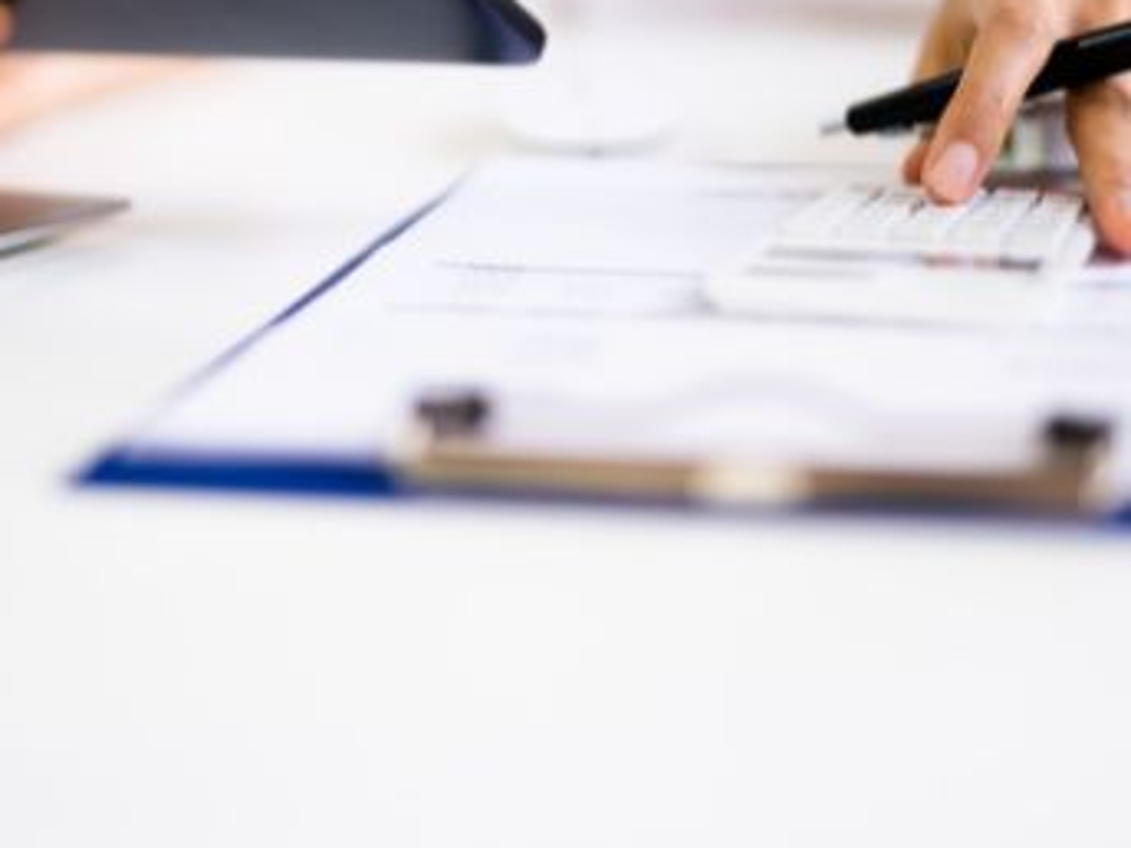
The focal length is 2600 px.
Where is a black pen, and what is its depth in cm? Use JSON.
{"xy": [1099, 57], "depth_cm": 59.9}
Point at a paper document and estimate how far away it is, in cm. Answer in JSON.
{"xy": [826, 396], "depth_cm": 43.6}
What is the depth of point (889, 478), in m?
0.404
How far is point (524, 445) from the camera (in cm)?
41.8
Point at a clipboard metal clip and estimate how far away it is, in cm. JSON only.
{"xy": [747, 481], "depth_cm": 40.8}
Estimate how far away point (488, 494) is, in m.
0.418
